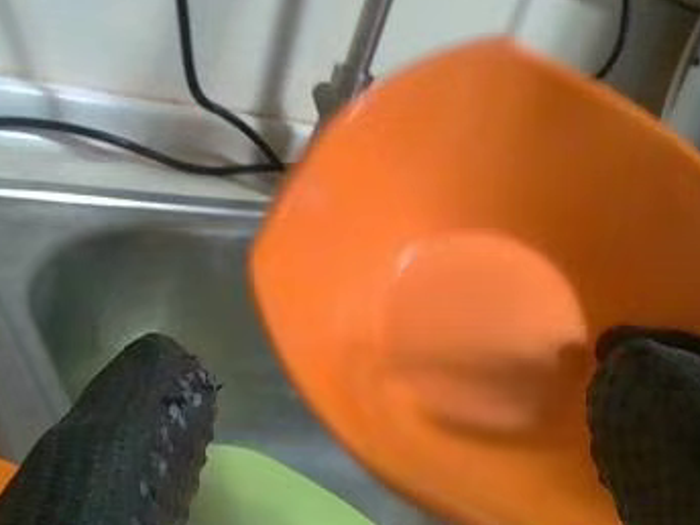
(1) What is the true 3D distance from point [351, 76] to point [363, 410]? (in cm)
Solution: About 32.0 cm, straight-line.
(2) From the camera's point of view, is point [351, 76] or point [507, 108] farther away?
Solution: Point [351, 76] is further away.
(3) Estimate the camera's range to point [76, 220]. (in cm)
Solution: 41.0 cm or so.
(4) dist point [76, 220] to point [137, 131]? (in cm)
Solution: 12.4 cm or so.
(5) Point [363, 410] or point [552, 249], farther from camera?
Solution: Point [552, 249] is more distant.
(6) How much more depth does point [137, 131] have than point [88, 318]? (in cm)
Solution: Point [137, 131] sits 11.2 cm further back.
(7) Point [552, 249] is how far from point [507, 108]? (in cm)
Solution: It's about 5.3 cm.
